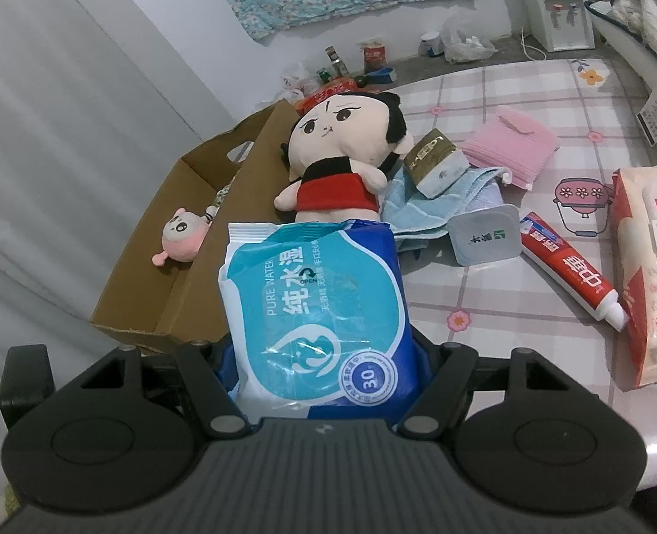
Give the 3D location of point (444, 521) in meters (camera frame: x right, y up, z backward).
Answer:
(0.016, -0.036, -0.034)

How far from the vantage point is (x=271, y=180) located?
41.1cm

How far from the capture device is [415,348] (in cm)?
11.1

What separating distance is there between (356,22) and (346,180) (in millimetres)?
1553

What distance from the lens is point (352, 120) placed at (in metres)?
0.343

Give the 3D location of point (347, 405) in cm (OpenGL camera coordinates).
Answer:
(0.6, -4.4, -9.9)

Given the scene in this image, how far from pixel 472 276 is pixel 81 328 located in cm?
139.2

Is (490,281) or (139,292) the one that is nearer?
(490,281)

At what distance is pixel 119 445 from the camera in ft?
0.147

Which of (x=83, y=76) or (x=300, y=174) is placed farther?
(x=83, y=76)

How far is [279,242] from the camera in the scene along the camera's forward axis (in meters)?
0.137

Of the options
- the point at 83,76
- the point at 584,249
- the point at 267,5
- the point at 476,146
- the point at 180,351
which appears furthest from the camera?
the point at 267,5

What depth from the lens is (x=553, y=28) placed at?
0.885 metres

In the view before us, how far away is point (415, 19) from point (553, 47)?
2.292ft

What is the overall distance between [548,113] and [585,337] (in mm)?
295

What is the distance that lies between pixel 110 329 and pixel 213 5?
67.33 inches

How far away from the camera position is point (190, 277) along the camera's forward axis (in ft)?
0.988

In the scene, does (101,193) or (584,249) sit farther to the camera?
(101,193)

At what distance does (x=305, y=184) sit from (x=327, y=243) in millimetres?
250

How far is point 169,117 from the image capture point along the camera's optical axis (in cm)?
140.6

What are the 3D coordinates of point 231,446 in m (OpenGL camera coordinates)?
(-0.017, -0.032, -0.051)

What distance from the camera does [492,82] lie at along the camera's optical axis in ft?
1.314

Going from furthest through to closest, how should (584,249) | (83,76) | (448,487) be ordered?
(83,76), (584,249), (448,487)
